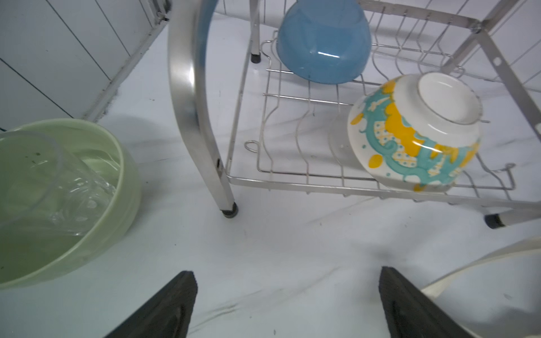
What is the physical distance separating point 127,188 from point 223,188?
2.73 inches

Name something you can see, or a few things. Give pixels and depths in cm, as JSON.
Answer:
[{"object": "steel dish rack", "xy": [190, 102], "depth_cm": 8.2}, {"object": "green bowl", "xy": [125, 175], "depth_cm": 13.4}]

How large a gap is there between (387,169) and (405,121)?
3.8 centimetres

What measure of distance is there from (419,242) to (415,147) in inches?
4.54

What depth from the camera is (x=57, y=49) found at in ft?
0.760

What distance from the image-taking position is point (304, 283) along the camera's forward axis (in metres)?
0.174

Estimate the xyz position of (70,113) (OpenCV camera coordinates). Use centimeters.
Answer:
(-25.3, -6.4, 22.9)

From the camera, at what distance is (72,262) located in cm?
11.5

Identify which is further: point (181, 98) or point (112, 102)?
point (112, 102)

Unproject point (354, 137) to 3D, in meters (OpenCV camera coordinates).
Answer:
(0.068, -0.027, 0.174)

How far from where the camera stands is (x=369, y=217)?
8.11 inches

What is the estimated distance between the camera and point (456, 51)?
275 mm

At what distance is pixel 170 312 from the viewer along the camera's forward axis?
0.071 meters

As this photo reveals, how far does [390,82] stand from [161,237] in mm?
245

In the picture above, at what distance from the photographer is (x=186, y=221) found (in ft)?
0.594

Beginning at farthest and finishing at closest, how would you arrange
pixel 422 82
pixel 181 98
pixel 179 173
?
pixel 179 173, pixel 422 82, pixel 181 98

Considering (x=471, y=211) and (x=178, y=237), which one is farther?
(x=471, y=211)

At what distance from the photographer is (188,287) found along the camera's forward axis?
0.273 feet
